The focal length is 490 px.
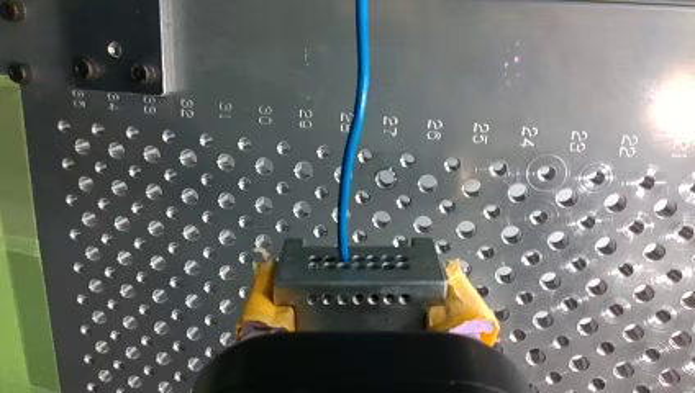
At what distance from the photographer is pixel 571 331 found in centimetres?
23.4

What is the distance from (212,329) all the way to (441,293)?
0.633ft

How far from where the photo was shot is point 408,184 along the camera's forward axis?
23.0 centimetres

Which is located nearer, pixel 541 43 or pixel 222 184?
pixel 541 43

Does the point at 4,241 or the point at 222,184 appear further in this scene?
the point at 4,241

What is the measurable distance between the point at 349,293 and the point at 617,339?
0.570ft

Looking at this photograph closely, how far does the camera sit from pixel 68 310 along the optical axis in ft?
0.959

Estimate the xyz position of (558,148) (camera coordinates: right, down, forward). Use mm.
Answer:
(89, -27, 212)

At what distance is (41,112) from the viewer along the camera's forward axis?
0.258m

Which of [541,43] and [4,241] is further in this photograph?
[4,241]

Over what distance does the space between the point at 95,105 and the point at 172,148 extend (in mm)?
45

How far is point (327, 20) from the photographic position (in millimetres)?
216

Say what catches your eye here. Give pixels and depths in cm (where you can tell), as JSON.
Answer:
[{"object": "grey block", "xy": [361, 274], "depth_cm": 11.8}, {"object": "blue cable", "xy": [348, 164]}]

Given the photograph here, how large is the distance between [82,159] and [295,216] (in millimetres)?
119

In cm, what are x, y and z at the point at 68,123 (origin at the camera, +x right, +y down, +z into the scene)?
(-14.6, -4.5, 25.7)

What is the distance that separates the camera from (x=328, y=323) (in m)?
0.119

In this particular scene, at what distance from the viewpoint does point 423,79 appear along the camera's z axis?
215 mm

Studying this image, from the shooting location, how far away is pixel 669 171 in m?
0.206
